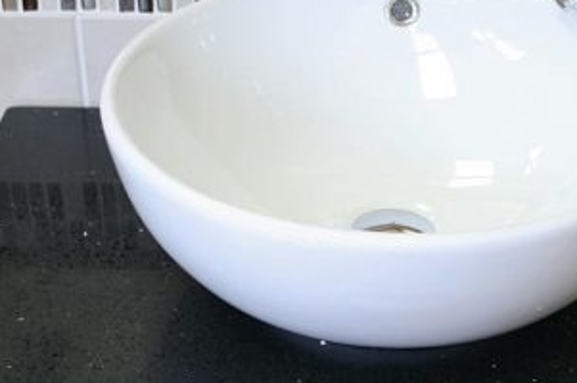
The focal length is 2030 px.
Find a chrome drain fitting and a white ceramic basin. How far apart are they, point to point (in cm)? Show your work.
Chrome drain fitting: pixel (393, 223), depth ≈ 145.0 cm
White ceramic basin: pixel (393, 152), depth ≈ 149.2 cm
Offset in the image plane ≈ 5.5 cm
Depth offset = 149.2 - 145.0 = 4.2 cm
Total distance = sqrt(offset in the image plane^2 + depth offset^2) = sqrt(5.5^2 + 4.2^2) = 6.9 cm
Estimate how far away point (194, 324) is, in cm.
133.9
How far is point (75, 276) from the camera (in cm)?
138.1
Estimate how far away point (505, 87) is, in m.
1.489
